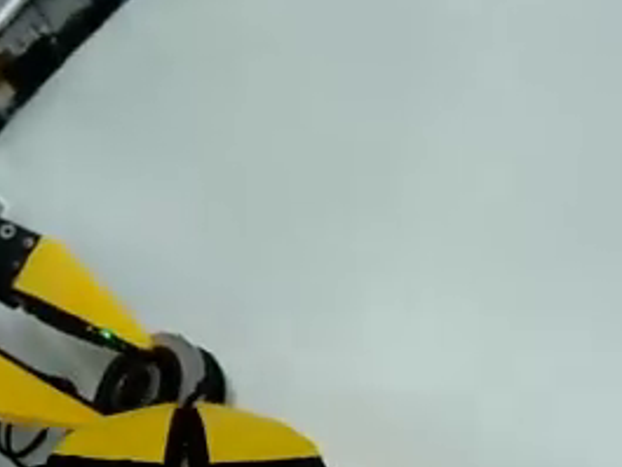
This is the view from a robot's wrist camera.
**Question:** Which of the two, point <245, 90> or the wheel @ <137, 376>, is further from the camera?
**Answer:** point <245, 90>

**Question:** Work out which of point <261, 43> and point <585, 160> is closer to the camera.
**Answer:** point <585, 160>

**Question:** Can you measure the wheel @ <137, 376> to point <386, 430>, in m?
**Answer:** 0.073 m

